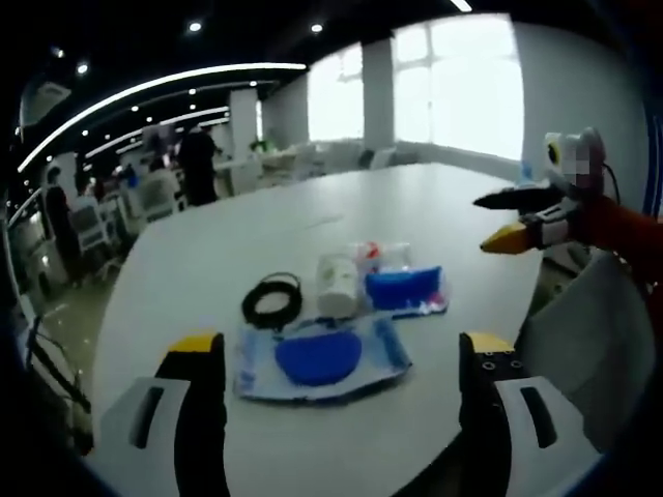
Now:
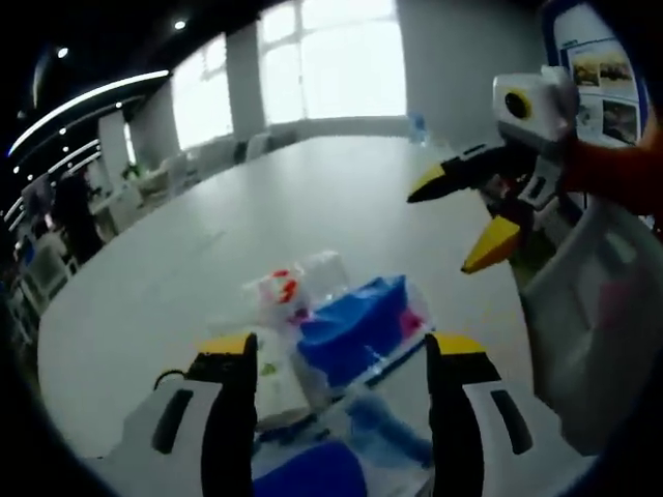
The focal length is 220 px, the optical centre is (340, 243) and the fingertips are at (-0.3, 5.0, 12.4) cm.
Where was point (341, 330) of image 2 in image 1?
[391, 280]
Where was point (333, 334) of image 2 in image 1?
[386, 280]
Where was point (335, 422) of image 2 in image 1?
[362, 324]
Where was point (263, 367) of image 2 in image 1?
[343, 275]
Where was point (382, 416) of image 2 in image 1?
[389, 330]
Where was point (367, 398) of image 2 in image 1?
[387, 319]
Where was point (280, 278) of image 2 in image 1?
[370, 246]
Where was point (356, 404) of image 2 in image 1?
[380, 320]
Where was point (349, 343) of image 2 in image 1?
[393, 289]
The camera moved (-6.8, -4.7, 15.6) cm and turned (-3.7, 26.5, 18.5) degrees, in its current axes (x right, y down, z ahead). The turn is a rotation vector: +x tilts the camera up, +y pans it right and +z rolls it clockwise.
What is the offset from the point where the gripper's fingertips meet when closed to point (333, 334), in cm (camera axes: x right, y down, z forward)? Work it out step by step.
Same point in image 1: (386, 280)
Lens distortion: too large to triangulate
Depth by eye ≈ 18.7 cm
Right of the camera ≈ -0.7 cm
Down from the camera ≈ 8.3 cm
Offset = (right, down, depth) - fingertips = (-0.7, 8.3, 18.7) - (-0.3, 5.0, 12.4) = (-0.4, 3.3, 6.3) cm
Would the fingertips close on that exact spot? no
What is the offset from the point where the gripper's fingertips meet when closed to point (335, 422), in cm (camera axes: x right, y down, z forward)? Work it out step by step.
Same point in image 1: (362, 324)
Lens distortion: too large to triangulate
Depth by eye ≈ 13.6 cm
Right of the camera ≈ -0.4 cm
Down from the camera ≈ 14.8 cm
Offset = (right, down, depth) - fingertips = (-0.4, 14.8, 13.6) - (-0.3, 5.0, 12.4) = (-0.1, 9.8, 1.2) cm
Would the fingertips close on that exact spot? no
